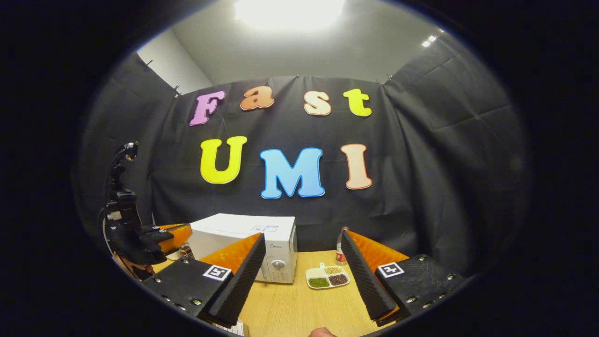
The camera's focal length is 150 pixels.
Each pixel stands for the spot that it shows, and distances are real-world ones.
The distance from point (x=311, y=249) to point (x=259, y=211) is 381 millimeters.
The camera sees point (x=244, y=201) at a depth of 794 millimeters.
The distance between the lens and point (x=259, y=211) is 789 millimeters.
Of point (x=311, y=249) and point (x=209, y=73), the one sitting further away is point (x=209, y=73).
From where the picture was taken, point (x=252, y=105) is about 874 millimeters away.
The z-distance from the camera to point (x=192, y=169) is 789 millimeters.
Point (x=267, y=186) lies at roughly 812 millimeters from the camera.
